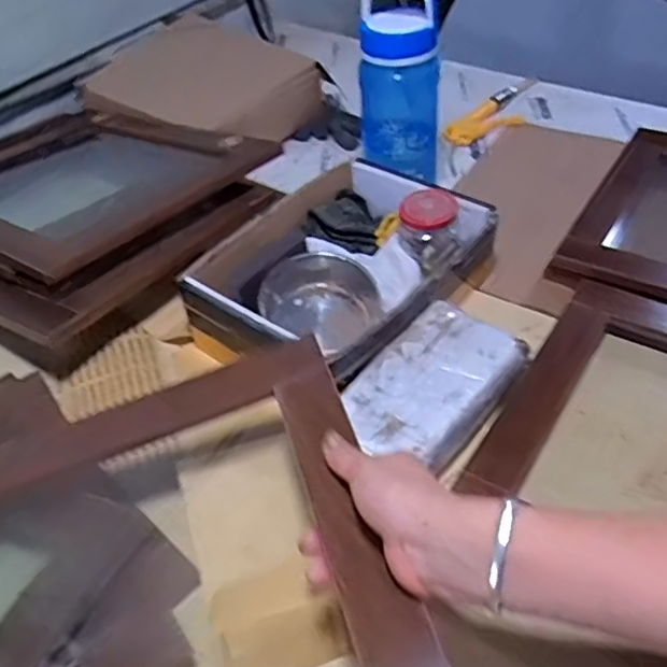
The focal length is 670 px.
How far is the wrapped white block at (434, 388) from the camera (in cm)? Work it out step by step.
Edge pixels: (483, 321), (368, 453)
Real size ≈ 16.7 cm
Size in the image = √((483 − 368)² + (453 − 321)²) = 175 px
Depth = focal length × real size ÷ size in the image = 670 × 16.7 ÷ 175 = 63.9 cm
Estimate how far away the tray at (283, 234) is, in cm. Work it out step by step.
Edge pixels: (179, 286), (497, 216)
Real size ≈ 36.5 cm
Size in the image = √((497 − 179)² + (286 − 216)²) = 326 px
Depth = focal length × real size ÷ size in the image = 670 × 36.5 ÷ 326 = 75.0 cm
